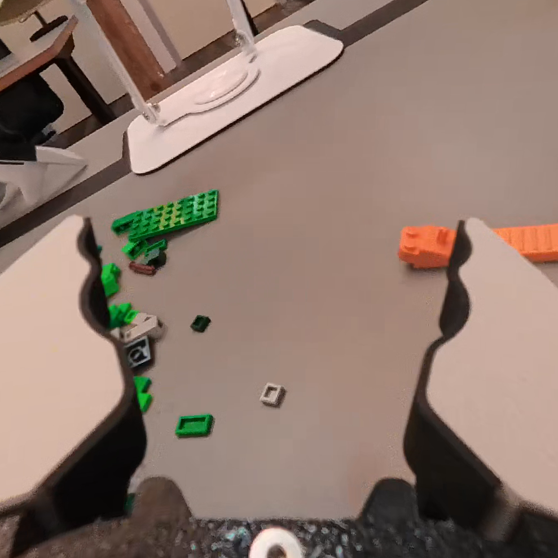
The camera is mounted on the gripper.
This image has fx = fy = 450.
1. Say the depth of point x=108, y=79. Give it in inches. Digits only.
134.3
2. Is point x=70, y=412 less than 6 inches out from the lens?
yep
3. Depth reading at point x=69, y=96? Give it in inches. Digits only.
138.0
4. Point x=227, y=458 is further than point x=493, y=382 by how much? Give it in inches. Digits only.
4.1
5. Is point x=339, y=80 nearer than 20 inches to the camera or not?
yep
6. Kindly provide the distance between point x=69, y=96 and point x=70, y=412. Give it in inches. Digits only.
161.5
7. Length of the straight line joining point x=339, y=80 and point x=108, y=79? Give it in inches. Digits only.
143.3
